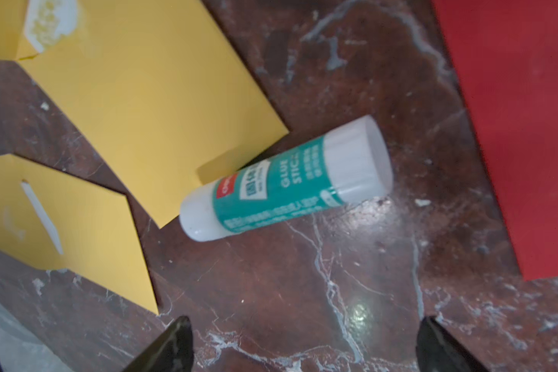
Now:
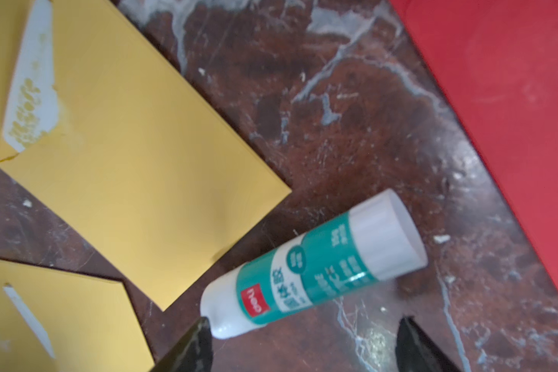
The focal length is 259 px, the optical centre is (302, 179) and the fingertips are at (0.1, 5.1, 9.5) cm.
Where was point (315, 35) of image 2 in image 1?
out of view
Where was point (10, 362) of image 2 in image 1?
[24, 250]
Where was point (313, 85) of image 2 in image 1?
[324, 26]
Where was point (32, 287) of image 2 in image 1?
[46, 187]
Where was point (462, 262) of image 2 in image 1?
[436, 228]
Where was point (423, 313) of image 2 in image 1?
[392, 270]
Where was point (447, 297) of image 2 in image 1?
[417, 259]
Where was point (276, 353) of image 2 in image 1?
[256, 284]
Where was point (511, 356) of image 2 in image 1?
[465, 323]
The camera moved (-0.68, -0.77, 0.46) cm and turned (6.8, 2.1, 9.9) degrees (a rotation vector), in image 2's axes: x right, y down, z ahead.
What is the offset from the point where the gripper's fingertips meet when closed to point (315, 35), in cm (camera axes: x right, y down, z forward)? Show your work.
Match in image 1: out of view, so can't triangulate
Depth by eye ≈ 7.7 cm
Right of the camera ≈ 0.4 cm
Down from the camera ≈ -4.0 cm
Offset = (right, down, depth) − fingertips = (0.4, -4.0, 7.7) − (0.1, 5.1, 9.5) = (0.3, -9.1, -1.8) cm
Between the fingers? no
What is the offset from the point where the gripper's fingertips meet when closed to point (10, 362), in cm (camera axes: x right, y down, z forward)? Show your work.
Match in image 1: (24, 250)
Lens distortion: small, but non-square pixels can throw off triangulation
Depth by eye ≈ 19.1 cm
Right of the camera ≈ -21.7 cm
Down from the camera ≈ 12.6 cm
Offset = (right, down, depth) − fingertips = (-21.7, 12.6, 19.1) − (0.1, 5.1, 9.5) = (-21.8, 7.5, 9.6) cm
Between the fingers? no
